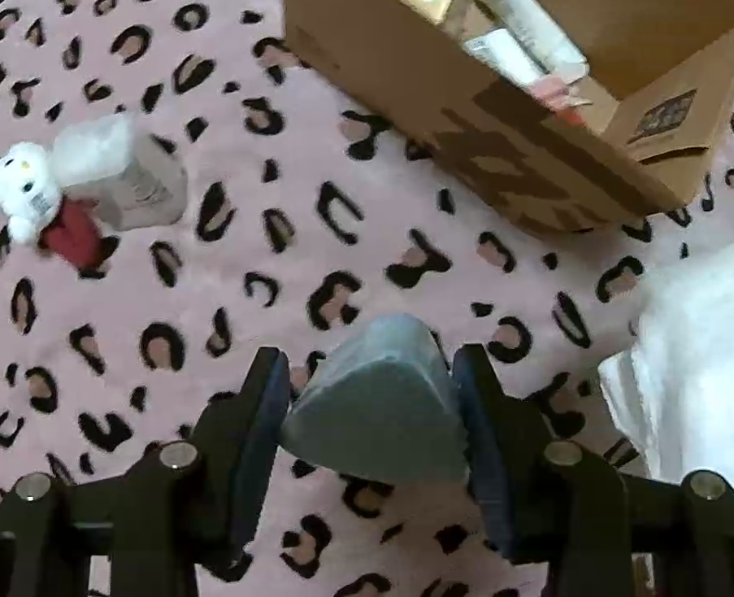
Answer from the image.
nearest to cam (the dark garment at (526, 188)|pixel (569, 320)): no dark garment visible
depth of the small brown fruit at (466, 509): not in frame
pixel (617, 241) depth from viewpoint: 33.6 centimeters
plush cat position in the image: (36, 194)
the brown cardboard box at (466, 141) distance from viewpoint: 25.9 centimeters
